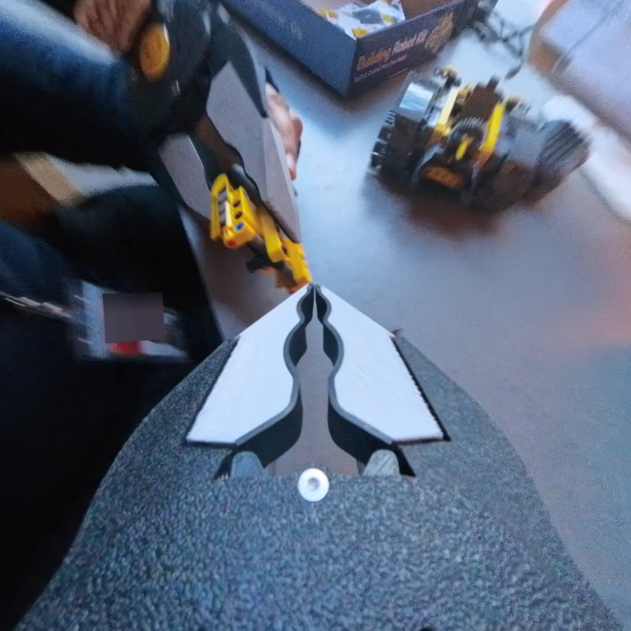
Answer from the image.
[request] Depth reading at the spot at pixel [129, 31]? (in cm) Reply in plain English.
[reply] That's 15.5cm.
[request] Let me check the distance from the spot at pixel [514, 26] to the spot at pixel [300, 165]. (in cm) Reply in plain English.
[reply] Just about 51.7cm.
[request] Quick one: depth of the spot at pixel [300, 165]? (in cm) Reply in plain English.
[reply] 28.7cm or so.
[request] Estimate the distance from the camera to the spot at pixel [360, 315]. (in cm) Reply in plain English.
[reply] 11.0cm.
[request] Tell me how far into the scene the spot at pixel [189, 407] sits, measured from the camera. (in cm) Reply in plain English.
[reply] Close to 7.1cm.
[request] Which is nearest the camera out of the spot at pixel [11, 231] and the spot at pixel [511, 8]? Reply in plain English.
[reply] It looks like the spot at pixel [11, 231] is nearer.
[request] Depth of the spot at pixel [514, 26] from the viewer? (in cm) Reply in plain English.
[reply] The camera is 45.4cm from the spot at pixel [514, 26].
